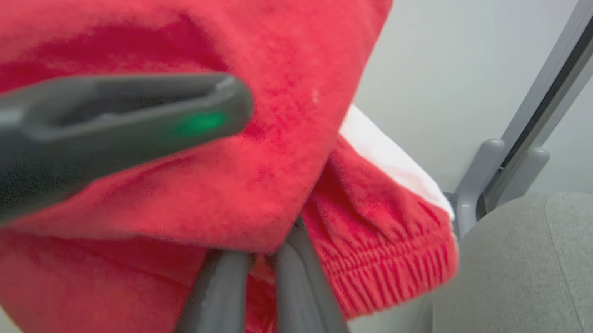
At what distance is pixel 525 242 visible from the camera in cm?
34.2

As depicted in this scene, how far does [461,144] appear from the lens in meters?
0.655

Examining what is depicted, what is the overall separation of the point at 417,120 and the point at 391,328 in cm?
40.5

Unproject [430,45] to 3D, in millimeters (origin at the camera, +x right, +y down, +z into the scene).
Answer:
(234, -213, 553)

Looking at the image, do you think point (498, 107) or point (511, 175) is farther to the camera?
point (511, 175)

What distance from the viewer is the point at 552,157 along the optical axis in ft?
2.055

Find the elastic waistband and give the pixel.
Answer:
(391, 253)

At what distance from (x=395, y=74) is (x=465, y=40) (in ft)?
0.405

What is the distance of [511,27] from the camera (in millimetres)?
506

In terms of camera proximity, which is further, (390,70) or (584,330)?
(390,70)

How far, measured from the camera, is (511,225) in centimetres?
37.5

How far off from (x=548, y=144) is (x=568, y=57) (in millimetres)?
172

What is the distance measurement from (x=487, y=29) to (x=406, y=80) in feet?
0.480

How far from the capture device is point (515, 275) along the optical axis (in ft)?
1.065

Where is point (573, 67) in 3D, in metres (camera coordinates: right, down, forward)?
(0.456, -0.163, 0.521)

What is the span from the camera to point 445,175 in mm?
714

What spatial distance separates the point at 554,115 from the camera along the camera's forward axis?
57.6 centimetres

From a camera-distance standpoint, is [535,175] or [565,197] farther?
[535,175]
